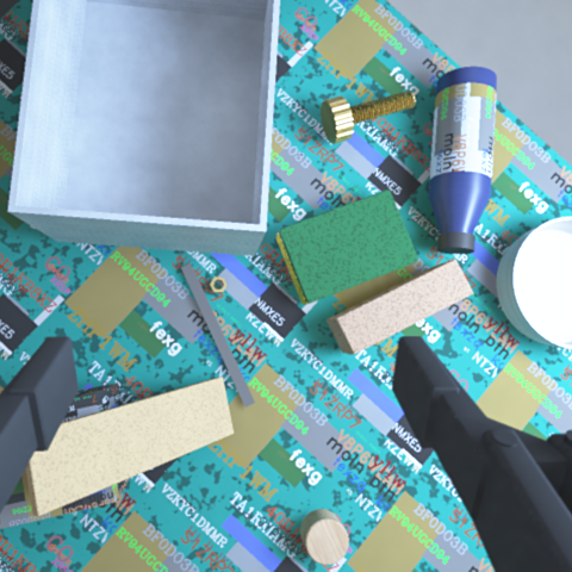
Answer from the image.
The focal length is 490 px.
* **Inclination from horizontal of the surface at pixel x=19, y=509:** 0°
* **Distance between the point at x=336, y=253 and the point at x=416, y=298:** 7 centimetres
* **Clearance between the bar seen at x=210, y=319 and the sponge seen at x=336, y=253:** 7 centimetres
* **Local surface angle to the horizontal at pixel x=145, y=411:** 43°
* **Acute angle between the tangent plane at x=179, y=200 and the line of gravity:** 90°
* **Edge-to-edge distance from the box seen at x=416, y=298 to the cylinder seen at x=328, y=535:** 13 centimetres
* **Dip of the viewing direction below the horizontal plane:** 80°
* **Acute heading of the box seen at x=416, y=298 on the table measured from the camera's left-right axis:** 27°
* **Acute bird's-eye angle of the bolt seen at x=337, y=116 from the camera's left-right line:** 18°
